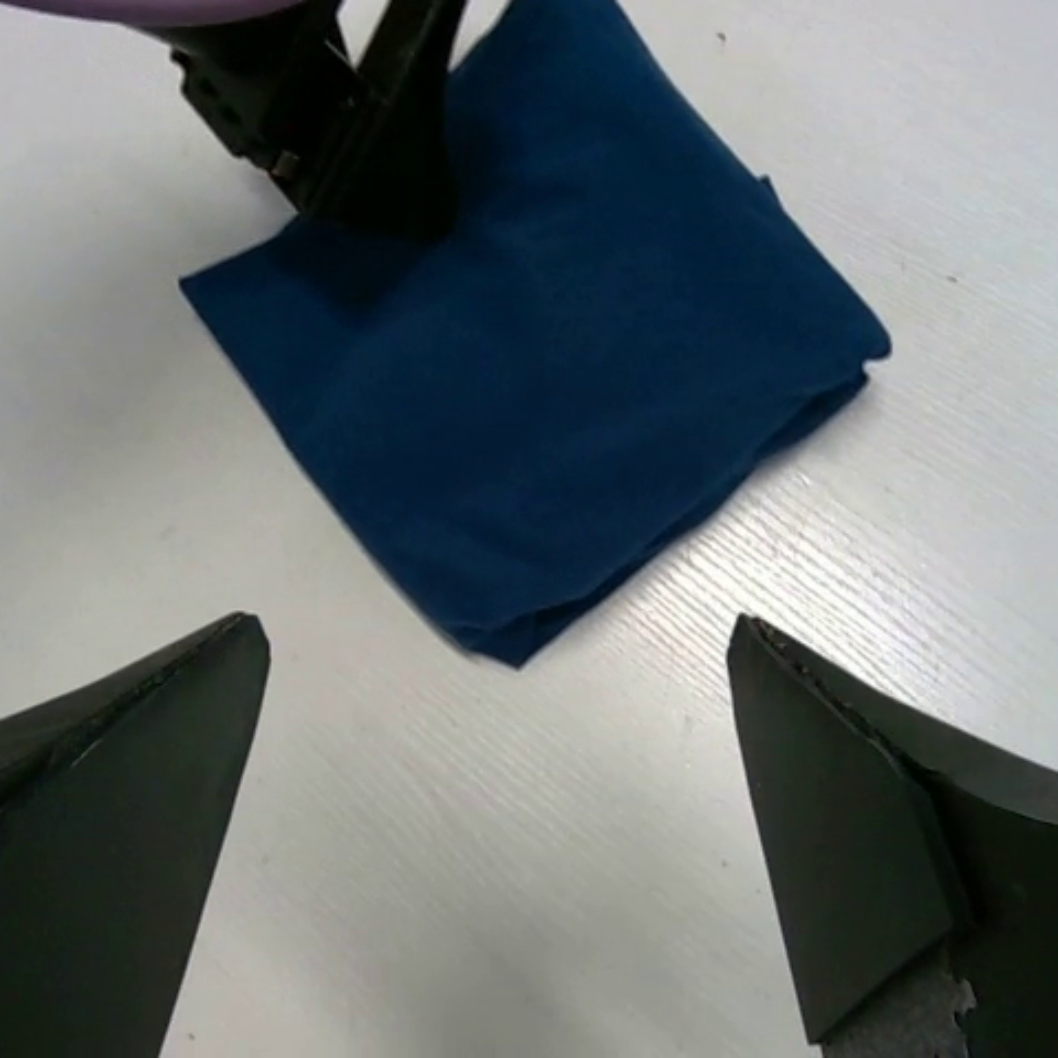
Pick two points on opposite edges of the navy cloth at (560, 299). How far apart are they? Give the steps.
Physical span ≈ 21.0 cm
Edge pixels: (326, 492), (733, 158)
Apparent span = sqrt((733 - 326)^2 + (492 - 158)^2) = 527 px
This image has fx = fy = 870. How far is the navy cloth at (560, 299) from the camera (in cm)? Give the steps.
Depth = focal length * physical span / apparent span = 870 * 21.0 / 527 = 34.7 cm
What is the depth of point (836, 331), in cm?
31.8
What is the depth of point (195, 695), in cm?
11.9
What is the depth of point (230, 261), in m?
0.38
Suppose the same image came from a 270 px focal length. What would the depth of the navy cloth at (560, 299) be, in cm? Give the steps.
Depth = focal length * physical span / apparent span = 270 * 21.0 / 527 = 10.8 cm
